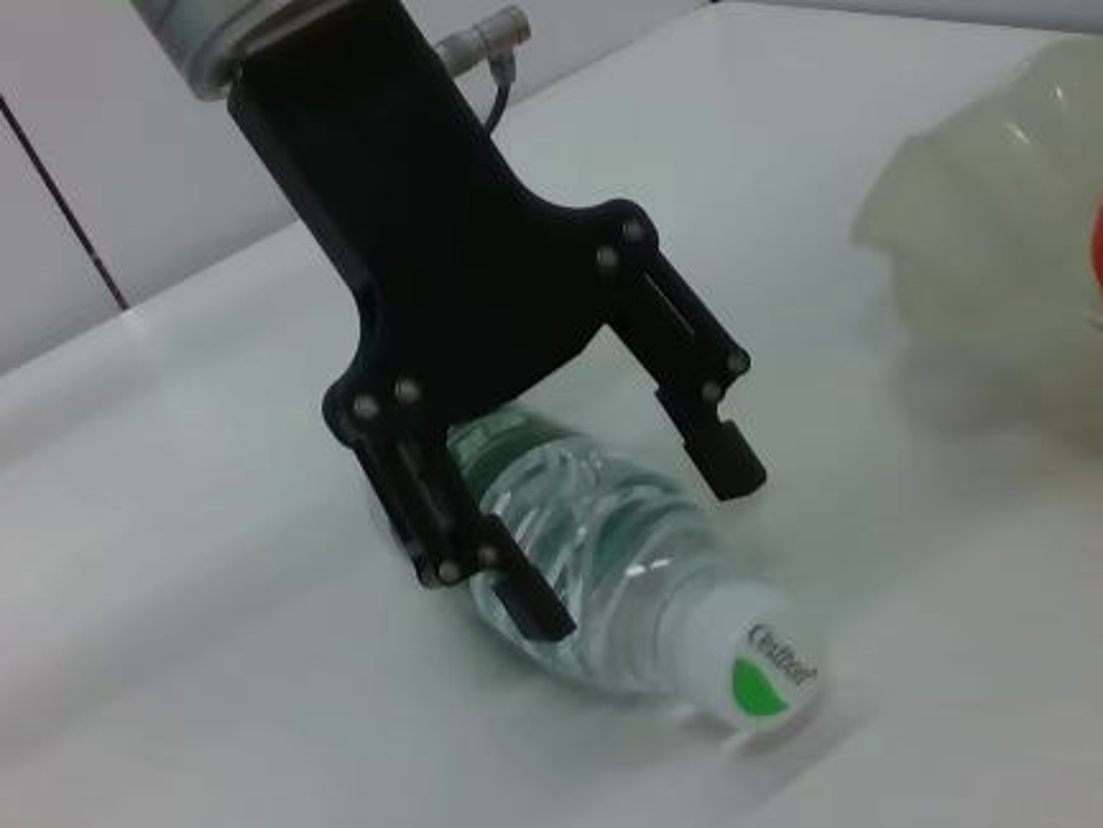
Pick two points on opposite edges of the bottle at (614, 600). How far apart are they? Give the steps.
Actual span ~ 5.7 cm
Edges: (575, 679), (672, 485)
Apparent span = sqrt((672 - 575)**2 + (679 - 485)**2) = 217 px
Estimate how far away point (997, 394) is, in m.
0.47
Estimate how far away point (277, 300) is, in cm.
80.2
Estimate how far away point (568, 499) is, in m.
0.39
